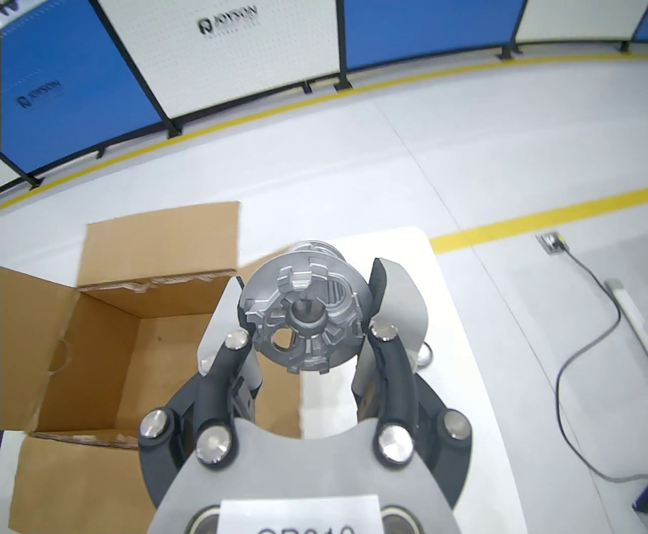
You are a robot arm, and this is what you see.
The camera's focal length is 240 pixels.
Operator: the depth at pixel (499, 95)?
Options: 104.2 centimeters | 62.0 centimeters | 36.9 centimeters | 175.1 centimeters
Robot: 175.1 centimeters
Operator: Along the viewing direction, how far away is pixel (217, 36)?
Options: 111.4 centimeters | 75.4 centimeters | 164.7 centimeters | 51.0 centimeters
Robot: 164.7 centimeters
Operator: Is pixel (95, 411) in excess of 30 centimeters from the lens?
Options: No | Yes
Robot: Yes
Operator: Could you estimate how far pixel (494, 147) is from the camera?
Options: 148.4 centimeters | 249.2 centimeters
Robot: 148.4 centimeters
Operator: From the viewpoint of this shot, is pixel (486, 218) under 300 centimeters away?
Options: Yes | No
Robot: Yes
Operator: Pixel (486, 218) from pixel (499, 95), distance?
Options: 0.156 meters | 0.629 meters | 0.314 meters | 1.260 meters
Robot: 1.260 meters
